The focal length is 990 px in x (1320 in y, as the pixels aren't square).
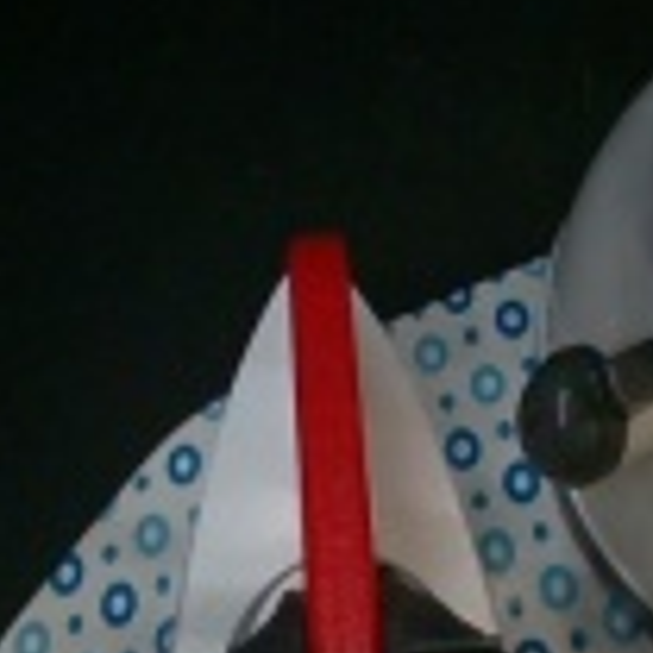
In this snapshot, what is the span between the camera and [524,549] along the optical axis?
25.6 cm

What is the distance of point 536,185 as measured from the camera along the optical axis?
321mm

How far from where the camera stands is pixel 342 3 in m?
0.359

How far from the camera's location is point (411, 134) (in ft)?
1.093

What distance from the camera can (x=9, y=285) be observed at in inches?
12.68

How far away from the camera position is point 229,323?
0.310 metres

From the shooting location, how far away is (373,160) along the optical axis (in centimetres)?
33.0

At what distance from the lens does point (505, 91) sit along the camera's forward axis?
33.7 centimetres

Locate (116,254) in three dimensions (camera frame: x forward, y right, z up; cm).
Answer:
(32.4, -6.8, 1.7)

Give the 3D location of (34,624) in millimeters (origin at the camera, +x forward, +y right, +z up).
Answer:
(261, -79, -61)

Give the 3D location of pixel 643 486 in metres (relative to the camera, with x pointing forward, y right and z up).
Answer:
(0.221, 0.072, -0.027)

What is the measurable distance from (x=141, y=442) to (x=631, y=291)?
147 mm

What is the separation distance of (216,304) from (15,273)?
6.8 centimetres

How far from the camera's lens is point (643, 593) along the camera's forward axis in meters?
0.233
